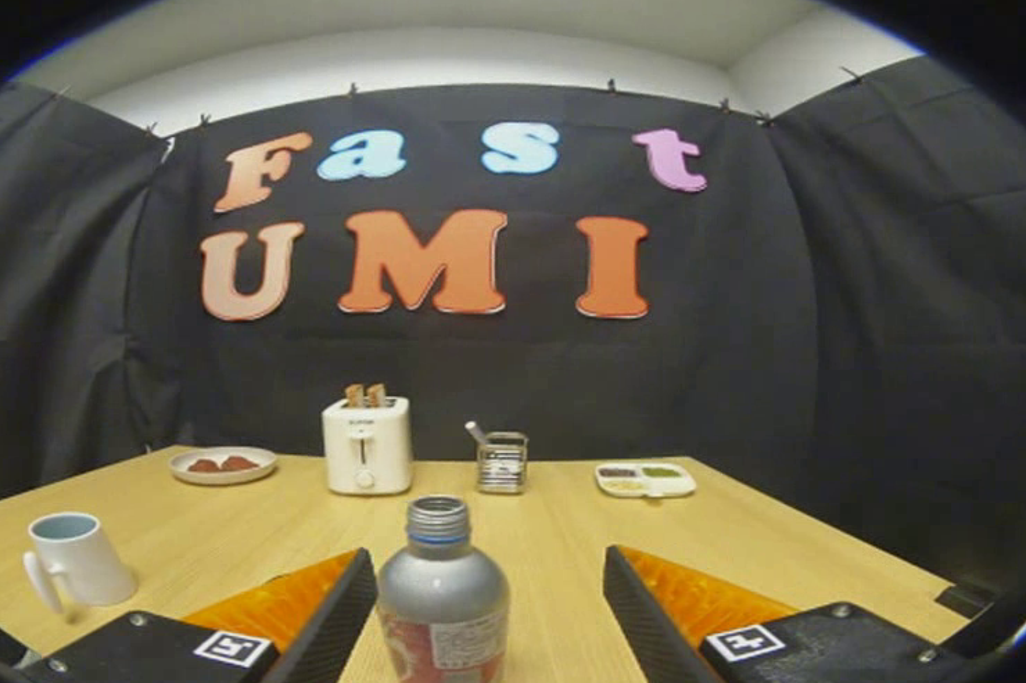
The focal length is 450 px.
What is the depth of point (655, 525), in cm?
52.5
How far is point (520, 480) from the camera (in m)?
0.67
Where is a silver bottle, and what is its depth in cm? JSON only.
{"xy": [441, 579], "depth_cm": 19.6}
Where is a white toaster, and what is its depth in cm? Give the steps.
Pixel: (368, 441)
Endpoints: (324, 447), (409, 444)
Span in pixels = sqrt((409 - 324)^2 + (447 - 444)^2) = 85 px
True span ≈ 13.0 cm
Distance = focal length * true span / span in pixels = 450 * 13.0 / 85 = 68.8 cm
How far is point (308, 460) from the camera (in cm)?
86.7
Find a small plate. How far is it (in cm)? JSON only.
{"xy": [632, 480], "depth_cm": 68.6}
